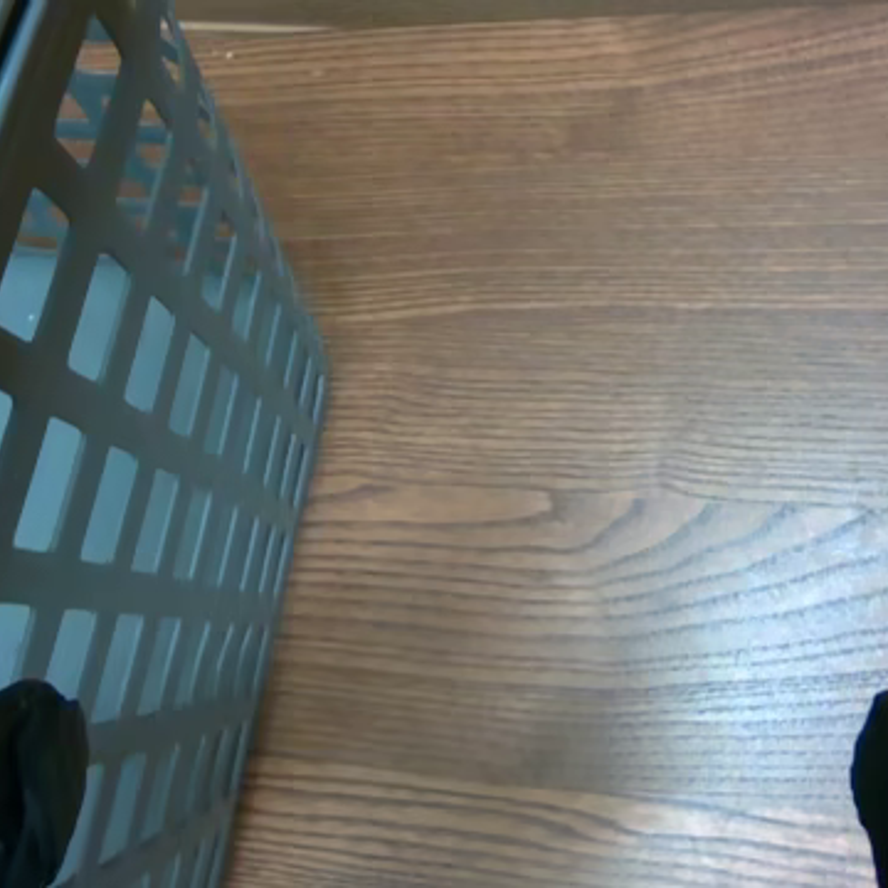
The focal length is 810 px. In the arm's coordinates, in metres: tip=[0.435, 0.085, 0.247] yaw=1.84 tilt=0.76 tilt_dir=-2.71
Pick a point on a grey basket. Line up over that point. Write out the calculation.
Grey basket: at (82, 250)
Where the gripper would land: (540, 698)
Error right in the picture ≈ -0.074 m
Error up in the picture ≈ 0.084 m
Picture right, in the arm's axes = (cos(yaw), sin(yaw)) = (cos(1.84), sin(1.84)) = (-0.266, 0.964)
Picture up, in the arm's axes = (-sin(yaw), cos(yaw)) = (-0.964, -0.266)
Move = error right · picture right + error up · picture up = -0.074 · (-0.266, 0.964) + 0.084 · (-0.964, -0.266) = (-0.061, -0.094) m
Goal = tip + move = (0.435, 0.085) + (-0.061, -0.094) = (0.374, -0.009) m
Distance to move = √((-0.061)² + (-0.094)²) = 0.112 m
Already lined up (within 0.02 m)? 0.112 ≥ 0.02, so no
